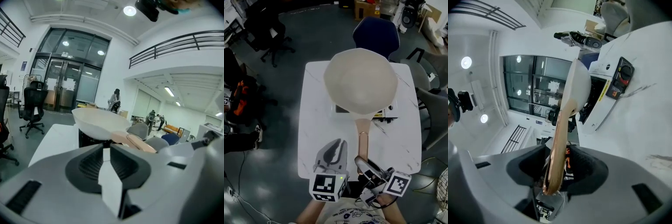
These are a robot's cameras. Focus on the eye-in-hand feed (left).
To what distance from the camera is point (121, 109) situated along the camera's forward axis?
3512 mm

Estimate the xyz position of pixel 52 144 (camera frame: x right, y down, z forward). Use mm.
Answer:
(-306, 175, 247)

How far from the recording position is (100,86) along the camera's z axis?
9.117ft

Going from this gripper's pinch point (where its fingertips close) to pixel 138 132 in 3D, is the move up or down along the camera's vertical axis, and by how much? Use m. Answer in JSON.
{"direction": "down", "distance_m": 0.326}

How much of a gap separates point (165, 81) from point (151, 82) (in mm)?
823

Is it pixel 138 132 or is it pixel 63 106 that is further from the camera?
pixel 63 106

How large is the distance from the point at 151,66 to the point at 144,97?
2.615m

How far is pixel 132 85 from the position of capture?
3.407 m

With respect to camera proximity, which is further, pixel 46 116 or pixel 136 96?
pixel 136 96

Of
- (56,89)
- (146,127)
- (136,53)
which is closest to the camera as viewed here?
(146,127)

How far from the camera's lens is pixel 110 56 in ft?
8.461

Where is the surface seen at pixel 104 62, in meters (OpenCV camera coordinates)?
(-0.327, -2.340, 2.654)

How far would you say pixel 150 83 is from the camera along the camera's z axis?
3.137 metres

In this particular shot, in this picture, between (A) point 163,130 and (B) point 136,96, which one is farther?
(A) point 163,130

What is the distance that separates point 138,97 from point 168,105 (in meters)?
3.370

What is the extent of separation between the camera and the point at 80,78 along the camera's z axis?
2.590 meters

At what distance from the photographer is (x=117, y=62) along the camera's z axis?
2.779 meters

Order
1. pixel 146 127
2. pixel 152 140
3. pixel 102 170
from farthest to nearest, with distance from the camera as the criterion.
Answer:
1. pixel 146 127
2. pixel 152 140
3. pixel 102 170

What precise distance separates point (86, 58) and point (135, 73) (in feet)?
7.649

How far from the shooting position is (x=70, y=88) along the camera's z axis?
2.538 meters

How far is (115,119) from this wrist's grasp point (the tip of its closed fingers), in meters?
0.312

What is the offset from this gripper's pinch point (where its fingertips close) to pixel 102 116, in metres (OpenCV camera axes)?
(-0.065, -0.022, 0.324)

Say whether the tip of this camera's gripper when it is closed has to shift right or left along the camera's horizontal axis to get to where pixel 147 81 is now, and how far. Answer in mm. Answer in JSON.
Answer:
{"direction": "right", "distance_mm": 1849}

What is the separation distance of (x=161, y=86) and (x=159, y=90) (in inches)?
28.56

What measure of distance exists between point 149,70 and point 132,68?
0.976 meters

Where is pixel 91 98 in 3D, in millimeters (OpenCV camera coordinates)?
(-980, -650, 3060)

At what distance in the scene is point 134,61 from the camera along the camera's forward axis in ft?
8.858
